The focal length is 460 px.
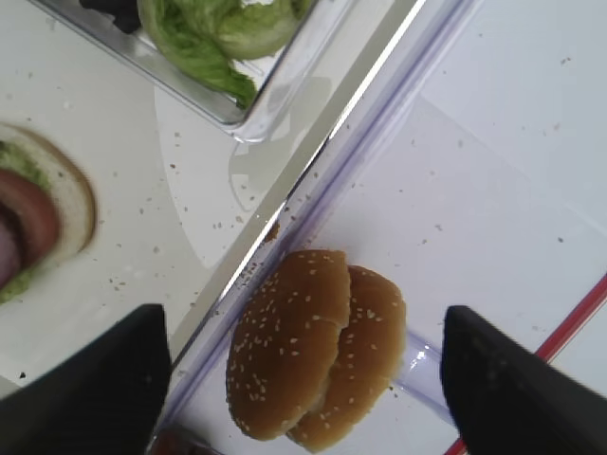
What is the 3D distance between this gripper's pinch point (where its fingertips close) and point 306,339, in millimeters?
69

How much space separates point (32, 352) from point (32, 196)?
111 mm

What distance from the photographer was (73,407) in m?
0.07

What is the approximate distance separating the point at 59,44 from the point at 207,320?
0.566 feet

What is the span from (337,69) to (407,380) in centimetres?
19.1

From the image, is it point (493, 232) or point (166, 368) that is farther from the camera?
point (493, 232)

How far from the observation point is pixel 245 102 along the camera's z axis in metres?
0.24

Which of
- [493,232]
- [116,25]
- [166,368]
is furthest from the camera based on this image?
[493,232]

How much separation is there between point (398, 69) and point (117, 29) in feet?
0.48

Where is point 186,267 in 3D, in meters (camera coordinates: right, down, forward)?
(-0.071, 0.032, 0.273)

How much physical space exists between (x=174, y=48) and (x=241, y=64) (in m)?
0.03

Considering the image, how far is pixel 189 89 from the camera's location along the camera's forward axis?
0.811 feet

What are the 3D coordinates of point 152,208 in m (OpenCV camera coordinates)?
(-0.088, -0.003, 0.265)

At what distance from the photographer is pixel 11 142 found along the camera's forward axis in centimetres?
24.2

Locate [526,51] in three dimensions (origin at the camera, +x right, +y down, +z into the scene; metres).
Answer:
(0.114, -0.084, 0.243)

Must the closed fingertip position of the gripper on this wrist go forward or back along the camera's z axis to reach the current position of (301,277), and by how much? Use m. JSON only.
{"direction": "forward", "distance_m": 0.086}

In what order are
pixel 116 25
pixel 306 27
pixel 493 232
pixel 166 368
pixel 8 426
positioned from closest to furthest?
pixel 8 426, pixel 166 368, pixel 306 27, pixel 116 25, pixel 493 232

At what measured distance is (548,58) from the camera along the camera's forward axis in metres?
0.24

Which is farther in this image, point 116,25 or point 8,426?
point 116,25

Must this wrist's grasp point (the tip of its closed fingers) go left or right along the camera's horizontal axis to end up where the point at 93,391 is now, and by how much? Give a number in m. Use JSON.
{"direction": "left", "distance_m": 0.037}

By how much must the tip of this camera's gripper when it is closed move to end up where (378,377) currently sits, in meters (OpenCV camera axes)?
(0.031, 0.037, 0.079)

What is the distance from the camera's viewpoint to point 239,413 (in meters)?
0.20

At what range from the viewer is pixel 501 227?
26.5 cm

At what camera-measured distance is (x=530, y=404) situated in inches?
3.04

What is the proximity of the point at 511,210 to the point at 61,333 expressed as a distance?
276mm

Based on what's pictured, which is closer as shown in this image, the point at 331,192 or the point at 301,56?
the point at 301,56

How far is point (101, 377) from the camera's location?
0.280 ft
